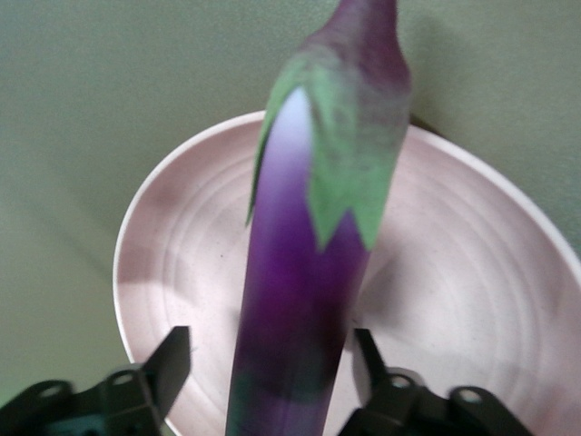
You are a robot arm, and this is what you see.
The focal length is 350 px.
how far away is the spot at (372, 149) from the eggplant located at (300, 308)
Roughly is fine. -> Somewhere around 0.05 m.
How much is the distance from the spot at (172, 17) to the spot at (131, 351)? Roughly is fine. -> It comes to 0.16 m.
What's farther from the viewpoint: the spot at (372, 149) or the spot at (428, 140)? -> That's the spot at (428, 140).
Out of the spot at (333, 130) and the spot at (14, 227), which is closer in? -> Closer: the spot at (333, 130)
